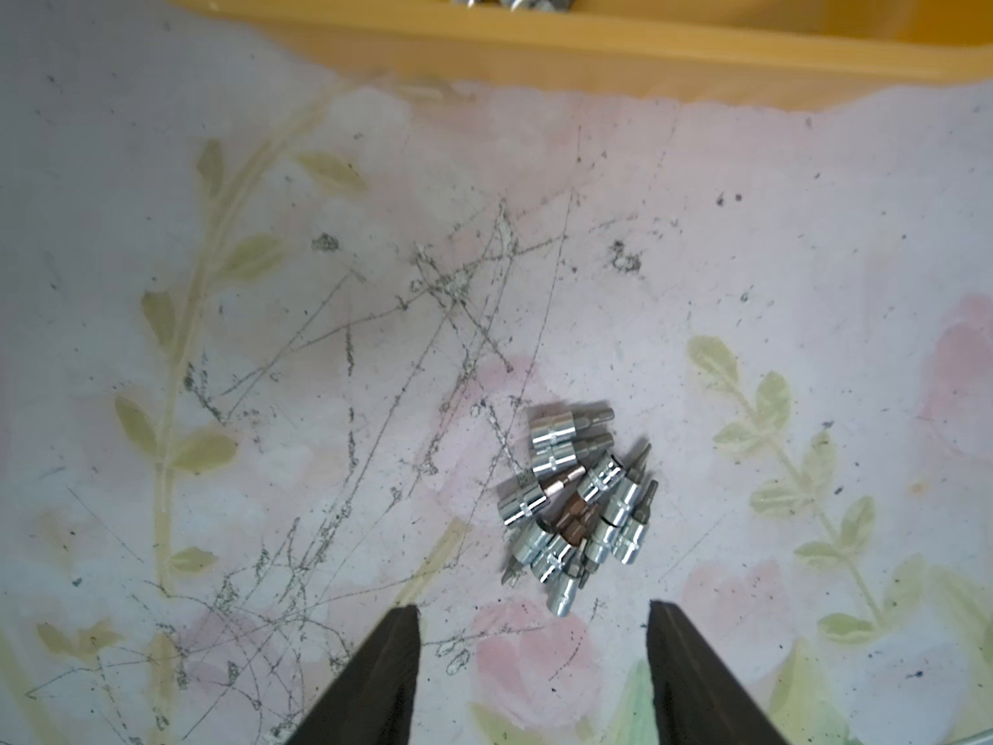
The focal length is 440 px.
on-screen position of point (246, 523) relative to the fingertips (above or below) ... above
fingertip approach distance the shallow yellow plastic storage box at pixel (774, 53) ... 46 mm
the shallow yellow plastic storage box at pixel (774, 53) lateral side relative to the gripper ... right
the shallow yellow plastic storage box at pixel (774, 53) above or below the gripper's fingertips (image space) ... above
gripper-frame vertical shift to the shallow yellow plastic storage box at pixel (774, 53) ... 104 mm up
